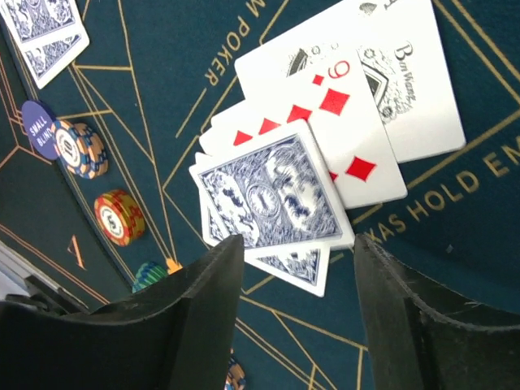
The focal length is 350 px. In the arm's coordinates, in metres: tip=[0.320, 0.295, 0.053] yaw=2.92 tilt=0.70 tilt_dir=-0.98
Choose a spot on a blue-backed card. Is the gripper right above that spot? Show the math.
Blue-backed card: at (266, 184)
Going straight down, the gripper lands at: (329, 233)
Gap right in the picture ≈ -0.037 m
Gap up in the picture ≈ 0.020 m
Picture right, in the arm's axes = (cos(yaw), sin(yaw)) = (cos(2.92), sin(2.92)) = (-0.976, 0.220)
Picture up, in the arm's axes = (-sin(yaw), cos(yaw)) = (-0.220, -0.976)
Move = gap right × picture right + gap up × picture up = -0.037 × (-0.976, 0.220) + 0.020 × (-0.220, -0.976) = (0.032, -0.028) m
Target = tip + move = (0.320, 0.295) + (0.032, -0.028) = (0.352, 0.267) m
Length of the move = √(0.032² + (-0.028)²) = 0.043 m
Lined up (within 0.02 m)? 0.043 ≥ 0.02, so no
